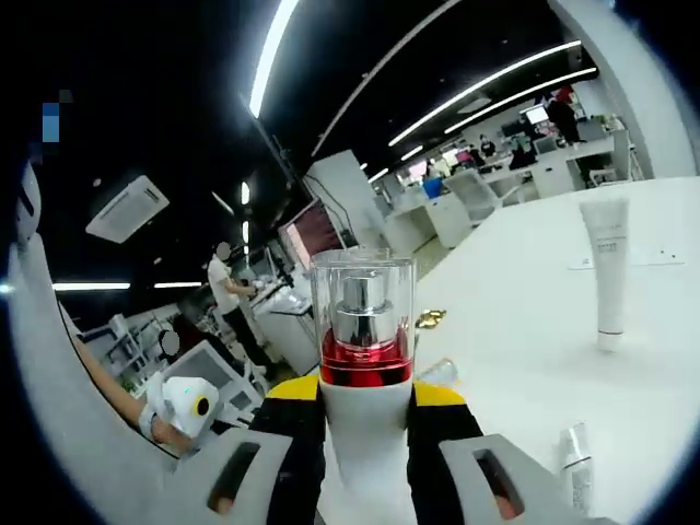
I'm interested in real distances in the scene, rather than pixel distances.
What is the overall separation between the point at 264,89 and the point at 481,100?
4866 mm

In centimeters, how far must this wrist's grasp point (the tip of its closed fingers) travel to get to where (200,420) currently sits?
21.8

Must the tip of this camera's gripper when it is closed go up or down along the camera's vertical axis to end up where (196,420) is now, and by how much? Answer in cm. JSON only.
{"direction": "down", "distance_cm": 10.0}

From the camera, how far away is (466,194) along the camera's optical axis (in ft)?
5.799

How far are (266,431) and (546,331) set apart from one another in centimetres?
36.2

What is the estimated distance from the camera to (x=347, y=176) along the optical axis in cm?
441.1

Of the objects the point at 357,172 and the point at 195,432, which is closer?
the point at 195,432

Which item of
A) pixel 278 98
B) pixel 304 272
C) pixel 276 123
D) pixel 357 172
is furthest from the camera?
pixel 357 172

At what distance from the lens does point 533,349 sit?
0.814 ft

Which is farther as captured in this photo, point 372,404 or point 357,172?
point 357,172

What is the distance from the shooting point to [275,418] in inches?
2.51

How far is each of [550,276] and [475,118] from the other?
5946 mm

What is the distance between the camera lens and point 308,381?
3.68 inches

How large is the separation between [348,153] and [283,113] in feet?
7.250

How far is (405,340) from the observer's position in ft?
0.267

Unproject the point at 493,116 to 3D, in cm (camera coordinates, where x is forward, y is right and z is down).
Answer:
(385.0, 303.0, -370.4)

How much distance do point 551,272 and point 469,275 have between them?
228mm

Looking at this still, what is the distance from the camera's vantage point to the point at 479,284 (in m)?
0.489

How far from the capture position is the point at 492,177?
210.4cm

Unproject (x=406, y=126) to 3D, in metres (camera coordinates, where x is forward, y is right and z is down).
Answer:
(4.450, 0.957, -3.386)

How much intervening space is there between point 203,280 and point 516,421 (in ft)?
18.101

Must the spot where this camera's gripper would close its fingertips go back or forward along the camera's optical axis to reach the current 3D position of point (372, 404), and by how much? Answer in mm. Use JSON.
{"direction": "back", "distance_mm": 49}

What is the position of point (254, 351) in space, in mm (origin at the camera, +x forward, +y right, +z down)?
(2077, -1121, 787)

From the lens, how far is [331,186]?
4302 mm

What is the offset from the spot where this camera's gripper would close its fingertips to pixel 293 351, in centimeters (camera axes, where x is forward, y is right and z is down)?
(158.7, -57.4, 56.0)

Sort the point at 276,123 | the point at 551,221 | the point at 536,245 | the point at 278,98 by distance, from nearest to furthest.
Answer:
the point at 536,245
the point at 551,221
the point at 278,98
the point at 276,123
